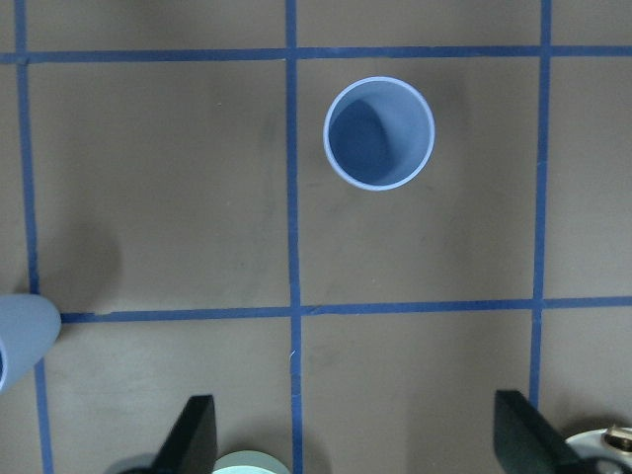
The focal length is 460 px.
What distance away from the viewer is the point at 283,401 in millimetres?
449

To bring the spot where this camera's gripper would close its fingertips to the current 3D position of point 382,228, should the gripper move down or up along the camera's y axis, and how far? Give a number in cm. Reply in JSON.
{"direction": "up", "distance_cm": 6.7}

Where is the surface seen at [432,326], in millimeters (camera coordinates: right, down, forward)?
(112, 86, 445)

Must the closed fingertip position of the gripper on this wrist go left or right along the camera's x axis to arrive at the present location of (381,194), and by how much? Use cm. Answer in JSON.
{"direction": "right", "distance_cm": 4.8}

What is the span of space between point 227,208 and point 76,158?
0.144m

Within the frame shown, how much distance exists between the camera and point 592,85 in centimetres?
42.3

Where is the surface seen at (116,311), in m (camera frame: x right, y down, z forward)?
(-0.191, 0.069, 0.435)

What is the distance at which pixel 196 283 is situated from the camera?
1.423 ft

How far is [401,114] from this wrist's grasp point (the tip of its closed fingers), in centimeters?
26.2

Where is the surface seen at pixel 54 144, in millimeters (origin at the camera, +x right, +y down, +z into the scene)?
(-238, -85, 415)

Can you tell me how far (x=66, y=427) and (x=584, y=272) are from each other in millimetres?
526

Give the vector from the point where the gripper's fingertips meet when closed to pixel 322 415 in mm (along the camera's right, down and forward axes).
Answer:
(-7, 117, 291)

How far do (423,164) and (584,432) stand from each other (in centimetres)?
34.3

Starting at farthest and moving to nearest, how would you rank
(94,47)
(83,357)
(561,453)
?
(83,357) > (94,47) > (561,453)

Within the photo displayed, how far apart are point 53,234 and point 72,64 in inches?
6.08

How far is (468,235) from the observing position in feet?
1.432

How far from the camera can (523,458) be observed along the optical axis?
12.4 centimetres

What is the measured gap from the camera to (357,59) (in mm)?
414

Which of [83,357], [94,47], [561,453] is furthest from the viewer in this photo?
[83,357]

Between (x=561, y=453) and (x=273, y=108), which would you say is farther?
(x=273, y=108)

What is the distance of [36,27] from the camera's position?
1.316 feet

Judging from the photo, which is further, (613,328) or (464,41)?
(613,328)

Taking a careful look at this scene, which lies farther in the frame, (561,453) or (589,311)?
(589,311)

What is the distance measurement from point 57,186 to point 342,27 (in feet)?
0.972

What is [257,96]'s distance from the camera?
415 millimetres

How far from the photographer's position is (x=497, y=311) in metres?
0.446

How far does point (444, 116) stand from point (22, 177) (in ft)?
1.284
